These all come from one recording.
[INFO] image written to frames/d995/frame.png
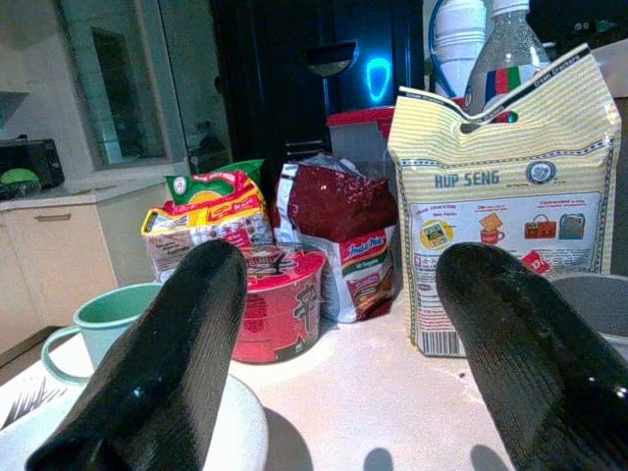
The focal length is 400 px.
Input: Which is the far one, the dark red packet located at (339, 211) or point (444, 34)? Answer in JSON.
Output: {"value": "point (444, 34)"}
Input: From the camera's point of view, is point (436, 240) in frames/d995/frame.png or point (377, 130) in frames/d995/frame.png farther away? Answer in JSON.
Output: {"value": "point (377, 130) in frames/d995/frame.png"}
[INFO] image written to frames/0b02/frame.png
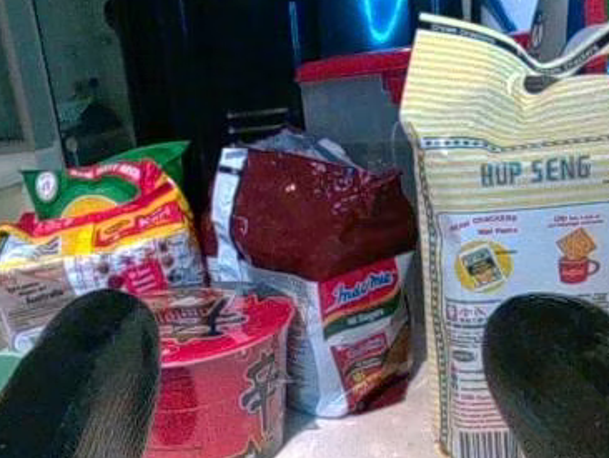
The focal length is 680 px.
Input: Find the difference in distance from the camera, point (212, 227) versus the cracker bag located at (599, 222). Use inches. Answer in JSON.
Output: {"value_in": 6.7}
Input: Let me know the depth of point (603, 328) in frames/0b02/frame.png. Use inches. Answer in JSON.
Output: {"value_in": 3.3}
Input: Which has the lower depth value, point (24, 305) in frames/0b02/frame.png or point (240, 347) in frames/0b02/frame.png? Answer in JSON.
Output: {"value": "point (240, 347) in frames/0b02/frame.png"}
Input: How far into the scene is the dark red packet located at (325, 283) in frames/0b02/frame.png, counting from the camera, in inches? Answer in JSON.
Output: {"value_in": 15.4}
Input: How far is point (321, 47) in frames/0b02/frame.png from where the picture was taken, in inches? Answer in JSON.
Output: {"value_in": 20.8}
